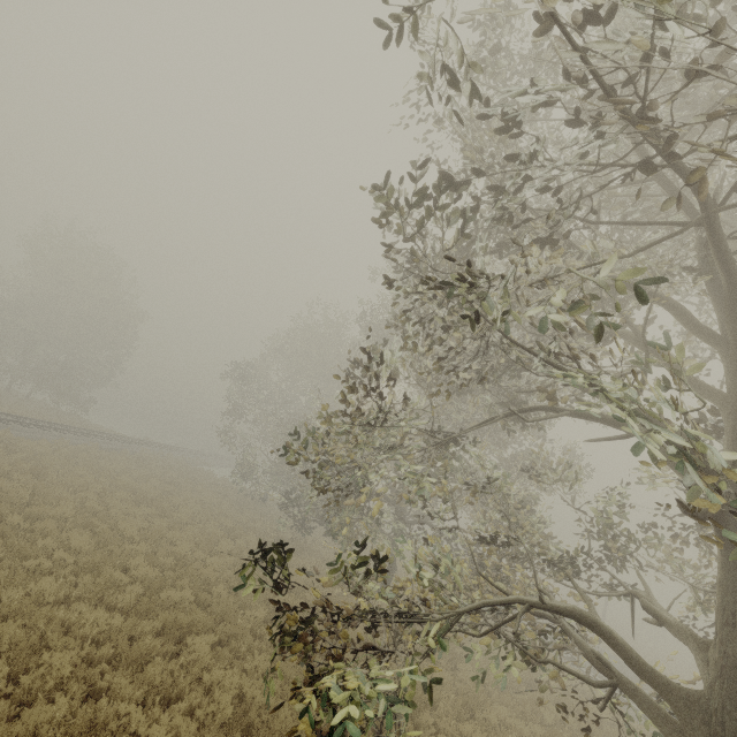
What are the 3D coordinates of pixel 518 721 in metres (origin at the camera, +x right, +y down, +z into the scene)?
(4.01, 9.41, 9.83)

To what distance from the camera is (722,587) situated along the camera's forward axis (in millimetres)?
5156

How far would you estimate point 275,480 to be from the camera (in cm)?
2628

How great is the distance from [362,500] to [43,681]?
5278mm

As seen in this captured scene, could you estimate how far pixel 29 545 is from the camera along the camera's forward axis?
8.68 meters

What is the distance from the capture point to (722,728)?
4430 mm

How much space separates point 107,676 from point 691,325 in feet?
37.5

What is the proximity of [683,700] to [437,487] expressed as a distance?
398 centimetres

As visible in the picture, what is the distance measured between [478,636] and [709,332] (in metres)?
6.12

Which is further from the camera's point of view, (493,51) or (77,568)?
(77,568)

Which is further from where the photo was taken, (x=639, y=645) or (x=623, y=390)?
(x=639, y=645)

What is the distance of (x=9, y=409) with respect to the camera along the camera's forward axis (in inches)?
1014

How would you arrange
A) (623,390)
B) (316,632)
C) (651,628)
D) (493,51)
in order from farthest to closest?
(651,628) > (493,51) > (316,632) > (623,390)

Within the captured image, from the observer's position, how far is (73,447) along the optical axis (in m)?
22.1

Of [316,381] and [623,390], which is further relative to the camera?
[316,381]

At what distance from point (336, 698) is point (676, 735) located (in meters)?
4.78

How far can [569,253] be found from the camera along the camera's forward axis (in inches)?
251

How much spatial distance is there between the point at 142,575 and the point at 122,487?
9914 millimetres

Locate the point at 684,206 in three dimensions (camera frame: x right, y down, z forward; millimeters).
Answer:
(5107, -2614, 5953)

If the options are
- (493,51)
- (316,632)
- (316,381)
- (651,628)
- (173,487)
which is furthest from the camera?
(651,628)

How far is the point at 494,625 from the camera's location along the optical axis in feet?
18.3

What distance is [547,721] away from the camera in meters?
10.8
